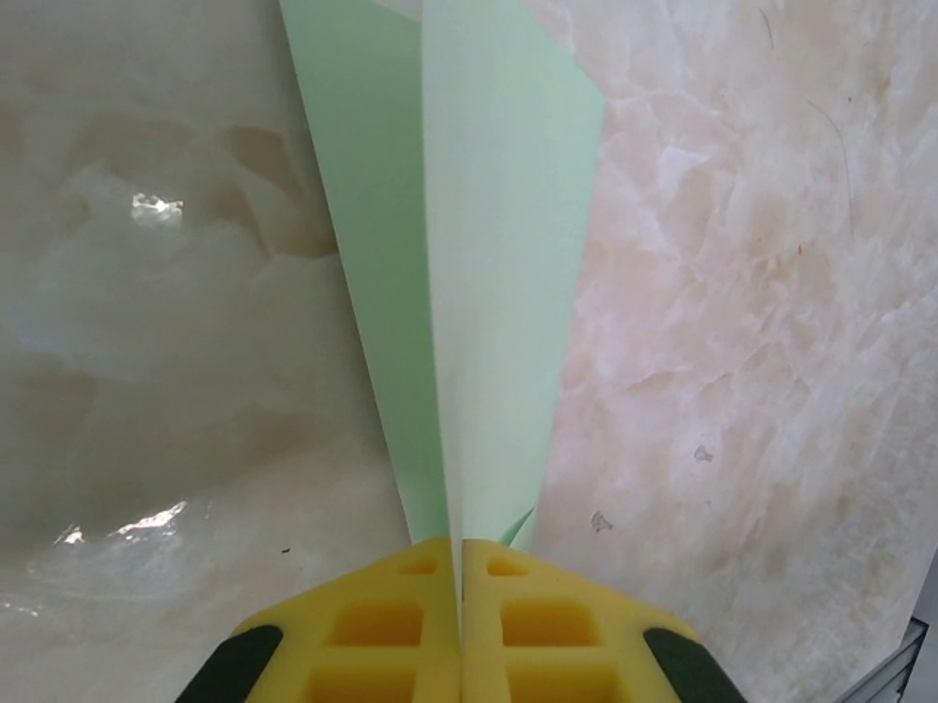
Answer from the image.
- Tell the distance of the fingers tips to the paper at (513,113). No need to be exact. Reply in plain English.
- I'd put it at 88mm.
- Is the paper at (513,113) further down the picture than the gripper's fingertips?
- No.
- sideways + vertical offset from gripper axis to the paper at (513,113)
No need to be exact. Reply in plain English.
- Go 10mm to the right and 65mm up.
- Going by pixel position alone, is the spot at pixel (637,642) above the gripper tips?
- No.
